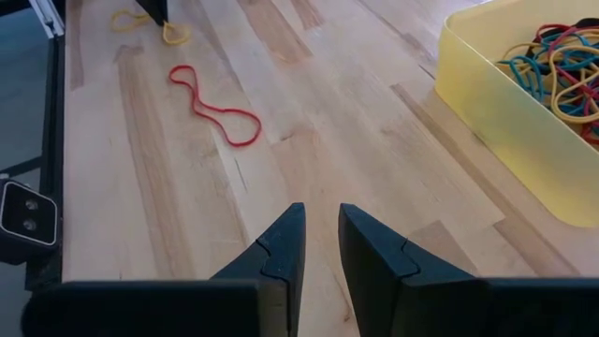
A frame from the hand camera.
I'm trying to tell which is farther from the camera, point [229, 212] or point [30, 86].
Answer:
Point [30, 86] sits farther back.
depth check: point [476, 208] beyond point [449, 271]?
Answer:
Yes
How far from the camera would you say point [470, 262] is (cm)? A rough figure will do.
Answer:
I'd say 21 cm.
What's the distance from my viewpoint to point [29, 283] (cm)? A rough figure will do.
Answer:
22 cm.
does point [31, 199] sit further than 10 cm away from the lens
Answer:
Yes
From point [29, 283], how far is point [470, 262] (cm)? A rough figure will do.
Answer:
I'd say 32 cm.
